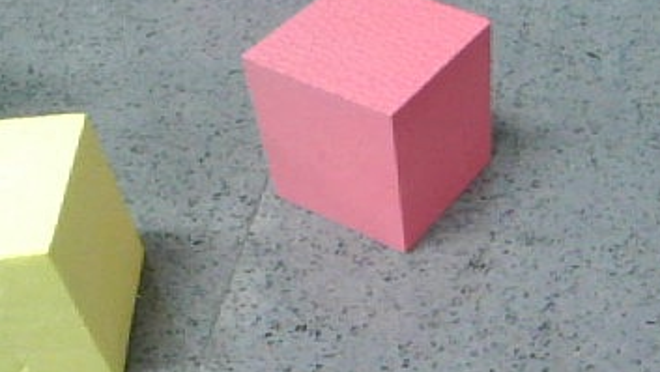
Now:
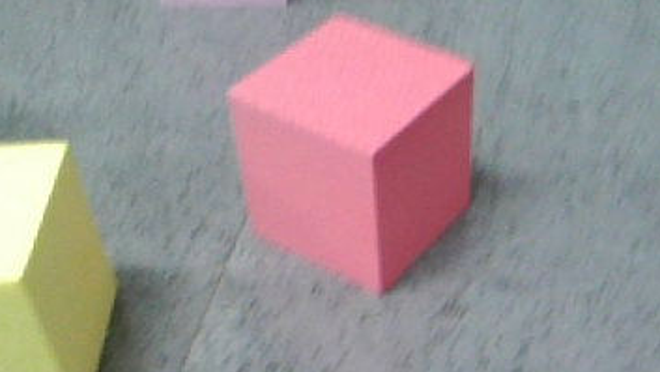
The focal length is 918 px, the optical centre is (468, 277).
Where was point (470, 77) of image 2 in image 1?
[487, 32]
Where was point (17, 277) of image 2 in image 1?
[45, 250]
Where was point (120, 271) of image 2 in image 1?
[146, 237]
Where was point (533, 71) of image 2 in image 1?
[553, 20]
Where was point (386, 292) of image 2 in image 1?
[410, 250]
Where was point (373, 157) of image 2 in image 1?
[391, 118]
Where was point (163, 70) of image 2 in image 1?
[179, 31]
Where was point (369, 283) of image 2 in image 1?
[393, 241]
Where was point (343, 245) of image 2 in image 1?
[367, 204]
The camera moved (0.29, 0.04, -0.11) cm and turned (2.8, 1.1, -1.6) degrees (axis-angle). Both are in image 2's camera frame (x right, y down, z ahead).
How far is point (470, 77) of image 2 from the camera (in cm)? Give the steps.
Match in image 1: (487, 32)
Lens distortion: small
With the camera's turn undone = (487, 32) rotated by (-2.8, -1.1, 1.6) degrees = (475, 80)
Disparity in x = 475 - 470 = 5 px, too small to triangulate
Depth ~ 32.0 cm
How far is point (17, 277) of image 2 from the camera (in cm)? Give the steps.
Match in image 1: (45, 250)
Lens distortion: small
With the camera's turn undone = (45, 250) rotated by (-2.8, -1.1, 1.6) degrees = (24, 283)
Disparity in x = 24 - 17 = 7 px, too small to triangulate
Depth ~ 24.1 cm
